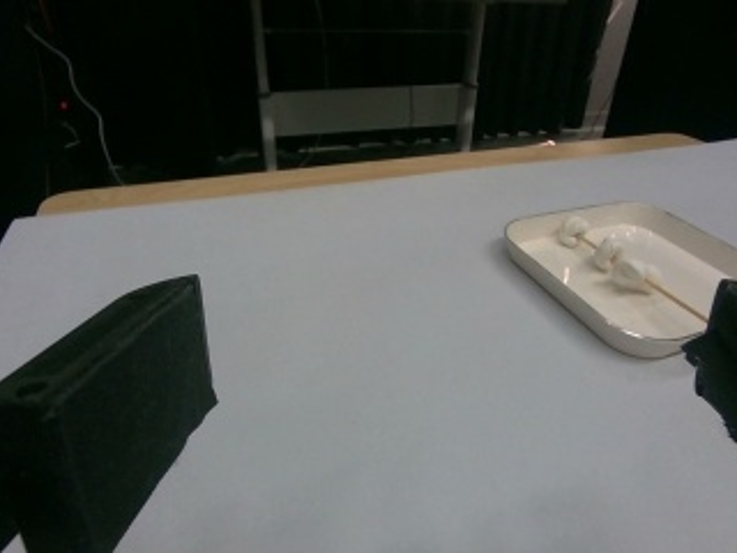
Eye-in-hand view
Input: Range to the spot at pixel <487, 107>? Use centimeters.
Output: About 232.0 centimeters from the camera.
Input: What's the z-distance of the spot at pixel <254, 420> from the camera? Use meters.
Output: I'd say 0.234 meters.
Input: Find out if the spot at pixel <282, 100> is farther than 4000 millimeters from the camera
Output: No.
